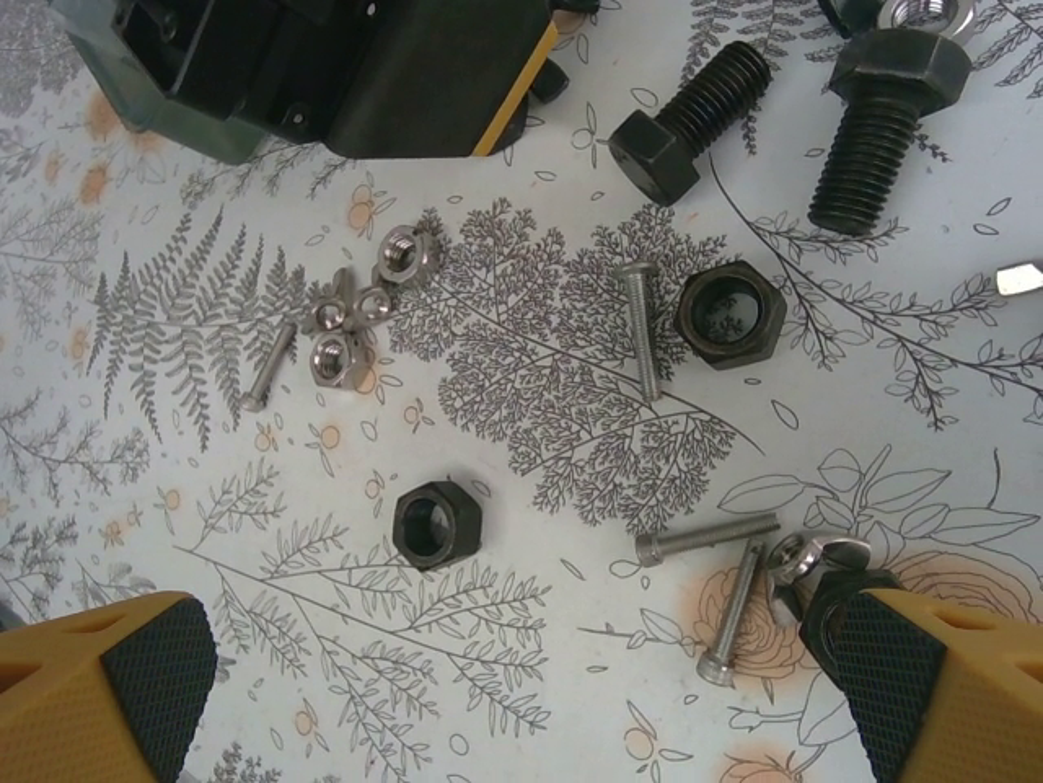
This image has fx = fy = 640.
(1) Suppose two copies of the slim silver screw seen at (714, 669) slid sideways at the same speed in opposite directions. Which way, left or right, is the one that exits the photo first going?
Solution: right
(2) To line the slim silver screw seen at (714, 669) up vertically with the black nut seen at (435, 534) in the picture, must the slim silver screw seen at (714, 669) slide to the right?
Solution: no
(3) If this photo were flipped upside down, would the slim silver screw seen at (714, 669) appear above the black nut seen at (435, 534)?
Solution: yes
